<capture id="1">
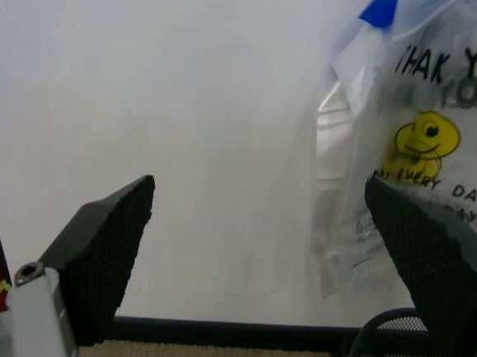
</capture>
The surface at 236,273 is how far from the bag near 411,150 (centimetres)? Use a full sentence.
The distance separating the bag near 411,150 and the surface at 236,273 is roughly 37.2 centimeters.
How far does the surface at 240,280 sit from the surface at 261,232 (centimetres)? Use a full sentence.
Going straight from the surface at 261,232 to the surface at 240,280 covers 9.9 centimeters.
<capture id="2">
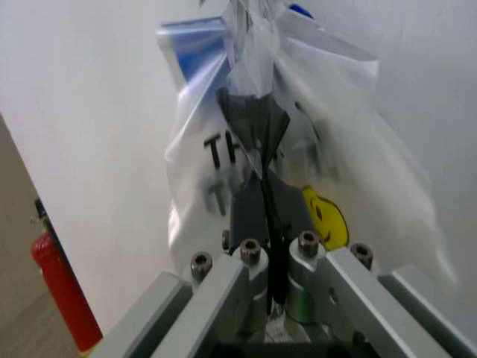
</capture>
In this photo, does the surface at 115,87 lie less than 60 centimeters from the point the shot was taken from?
Yep
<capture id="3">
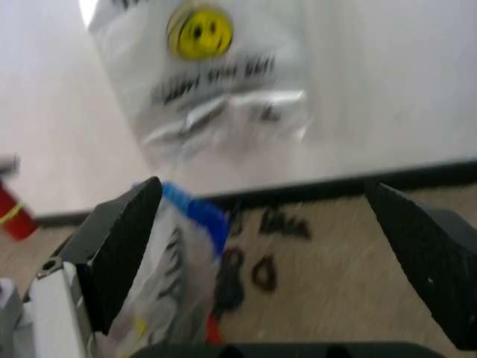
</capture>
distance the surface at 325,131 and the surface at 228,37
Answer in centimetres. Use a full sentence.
The surface at 325,131 and the surface at 228,37 are 24.3 centimeters apart.
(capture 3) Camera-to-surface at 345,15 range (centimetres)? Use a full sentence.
From where the picture was taken, the surface at 345,15 is about 38.1 centimeters away.
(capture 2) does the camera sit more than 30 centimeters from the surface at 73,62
Yep
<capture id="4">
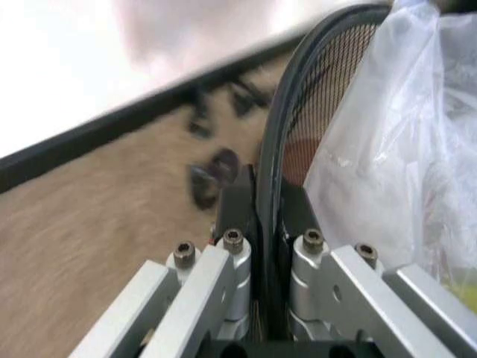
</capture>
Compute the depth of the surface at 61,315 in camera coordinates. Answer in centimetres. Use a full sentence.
Relative to the camera, the surface at 61,315 sits at a depth of 33.1 centimeters.
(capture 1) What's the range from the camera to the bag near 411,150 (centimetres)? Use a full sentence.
The range from the camera to the bag near 411,150 is 46.4 centimeters.
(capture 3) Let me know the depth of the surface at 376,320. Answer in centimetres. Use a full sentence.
The depth of the surface at 376,320 is 42.7 centimeters.
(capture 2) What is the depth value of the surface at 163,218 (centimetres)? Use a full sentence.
The depth of the surface at 163,218 is 48.0 centimeters.
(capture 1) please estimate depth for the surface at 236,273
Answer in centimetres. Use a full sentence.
The picture puts the surface at 236,273 at a depth of 57.4 centimeters.
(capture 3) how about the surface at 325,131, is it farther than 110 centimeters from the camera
Nope
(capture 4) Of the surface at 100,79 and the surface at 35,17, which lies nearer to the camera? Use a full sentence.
Comparing the surface at 100,79 with the surface at 35,17, the nearer to the camera is the surface at 35,17.
